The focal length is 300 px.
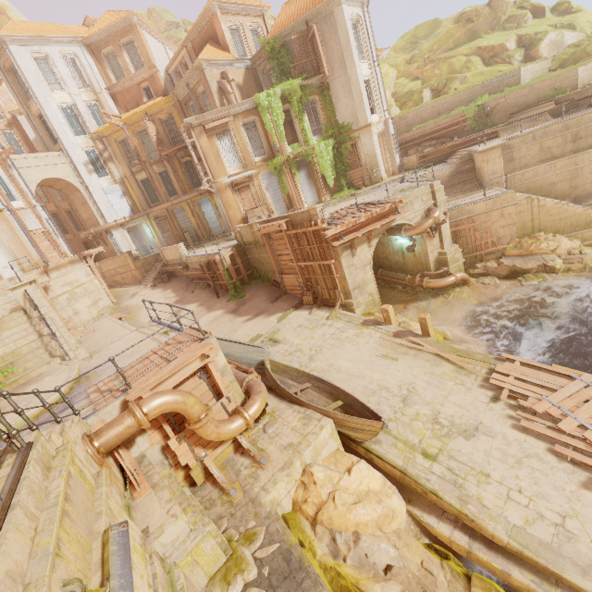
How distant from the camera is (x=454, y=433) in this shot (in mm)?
8961

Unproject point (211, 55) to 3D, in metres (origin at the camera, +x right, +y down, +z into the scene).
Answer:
(-6.59, -18.69, 23.05)

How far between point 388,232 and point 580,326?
1006 centimetres

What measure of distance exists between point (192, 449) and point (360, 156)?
80.4 feet

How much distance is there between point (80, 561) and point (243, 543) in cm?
406

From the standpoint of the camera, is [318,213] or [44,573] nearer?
[44,573]

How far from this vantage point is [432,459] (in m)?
8.45

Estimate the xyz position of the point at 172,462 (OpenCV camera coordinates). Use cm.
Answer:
(-332, 448, 795)

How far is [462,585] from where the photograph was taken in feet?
21.2

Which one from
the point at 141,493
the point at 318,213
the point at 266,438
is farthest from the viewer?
the point at 318,213

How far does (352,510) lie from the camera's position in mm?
7277

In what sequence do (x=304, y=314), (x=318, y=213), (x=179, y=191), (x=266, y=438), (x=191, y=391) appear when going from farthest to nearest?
1. (x=179, y=191)
2. (x=304, y=314)
3. (x=318, y=213)
4. (x=266, y=438)
5. (x=191, y=391)

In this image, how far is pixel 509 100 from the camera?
22.9 m

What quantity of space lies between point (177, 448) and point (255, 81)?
2942 cm

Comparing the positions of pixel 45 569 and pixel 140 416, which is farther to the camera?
pixel 140 416

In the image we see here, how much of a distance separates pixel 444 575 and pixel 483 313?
12.8 m

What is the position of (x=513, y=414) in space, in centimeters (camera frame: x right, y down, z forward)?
(672, 367, 913)

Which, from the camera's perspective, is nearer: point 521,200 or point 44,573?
point 44,573

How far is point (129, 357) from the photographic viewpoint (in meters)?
9.48

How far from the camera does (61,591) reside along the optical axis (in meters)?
2.83

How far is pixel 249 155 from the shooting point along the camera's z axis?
933 inches

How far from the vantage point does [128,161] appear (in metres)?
30.0

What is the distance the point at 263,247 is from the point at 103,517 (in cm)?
1644
